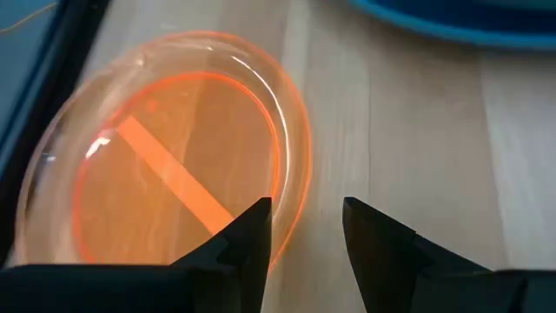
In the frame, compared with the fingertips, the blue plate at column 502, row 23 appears higher.
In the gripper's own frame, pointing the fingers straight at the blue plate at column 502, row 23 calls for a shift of 8.0 centimeters to the right and 6.9 centimeters up.
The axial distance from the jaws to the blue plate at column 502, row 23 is 2.8 centimeters.
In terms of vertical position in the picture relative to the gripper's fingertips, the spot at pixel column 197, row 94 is further up.
